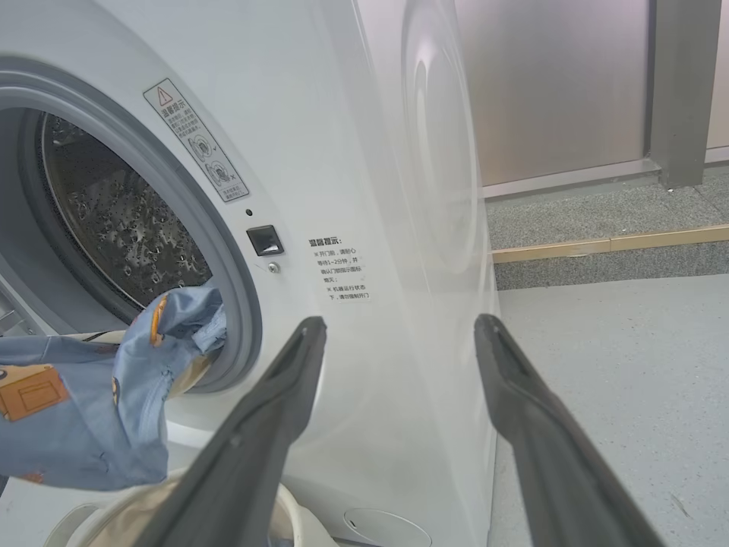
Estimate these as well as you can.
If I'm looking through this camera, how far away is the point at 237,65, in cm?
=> 20.7 centimetres
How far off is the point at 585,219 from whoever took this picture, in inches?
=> 35.8 inches
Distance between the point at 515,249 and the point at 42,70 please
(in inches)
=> 34.1 inches
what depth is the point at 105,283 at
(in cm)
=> 51.8 centimetres
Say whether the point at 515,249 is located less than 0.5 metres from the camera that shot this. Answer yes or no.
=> no
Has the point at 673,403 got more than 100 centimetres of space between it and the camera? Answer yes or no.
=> no
